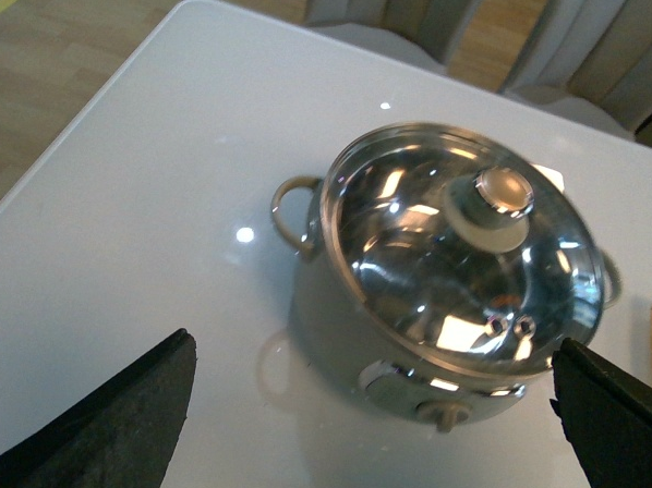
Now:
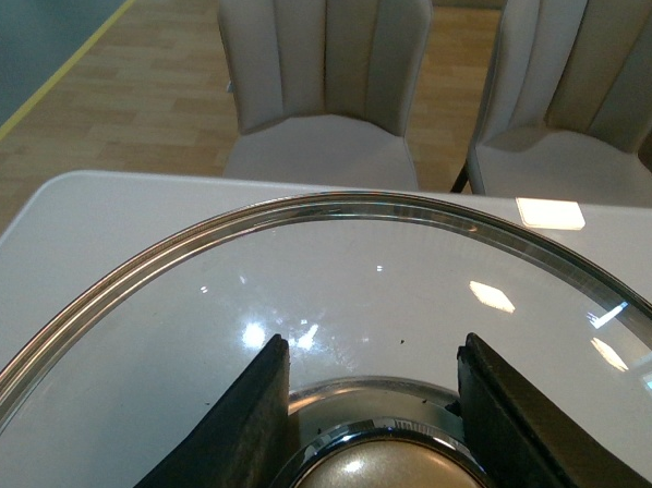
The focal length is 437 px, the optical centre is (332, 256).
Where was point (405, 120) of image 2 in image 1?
[451, 50]
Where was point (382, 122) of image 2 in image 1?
[430, 48]
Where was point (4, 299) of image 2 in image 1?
[161, 75]
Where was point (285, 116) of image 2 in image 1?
[345, 19]
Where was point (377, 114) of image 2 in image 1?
[428, 40]
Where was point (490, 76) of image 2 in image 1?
[535, 29]
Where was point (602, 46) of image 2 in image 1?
[636, 27]
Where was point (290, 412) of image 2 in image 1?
moved
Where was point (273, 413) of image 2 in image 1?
on the gripper
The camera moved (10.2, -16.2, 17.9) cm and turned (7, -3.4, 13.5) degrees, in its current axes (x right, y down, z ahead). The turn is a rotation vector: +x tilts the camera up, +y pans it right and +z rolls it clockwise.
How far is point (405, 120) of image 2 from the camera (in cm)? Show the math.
In image 1: (451, 50)
Lens distortion: small
Without the rotation = (451, 50) rotated by (-7, 3.4, -13.5) degrees = (428, 85)
Parallax in y = 85 - 120 = -35 px
Pixels from centre = 85 - 256 = -171 px
Depth = (focal length · move down - pixels from centre · move ahead) / parallax = (437 · (-16.2) - (-171) · 17.9) / (-35) = (-7079.4 - (-3060.9)) / (-35) = -4018.5 / (-35) = 114.8 cm
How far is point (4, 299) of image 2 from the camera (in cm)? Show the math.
In image 1: (161, 75)
Lens distortion: small
Without the rotation = (161, 75) rotated by (-7, 3.4, -13.5) degrees = (167, 176)
Parallax in x = 167 - 4 = 163 px
Pixels from centre = 167 - 332 = -165 px
Depth = (focal length · move right - pixels from centre · move ahead) / parallax = (437 · 10.2 - (-165) · 17.9) / 163 = (4457.4 - (-2953.5)) / 163 = 7410.9 / 163 = 45.5 cm
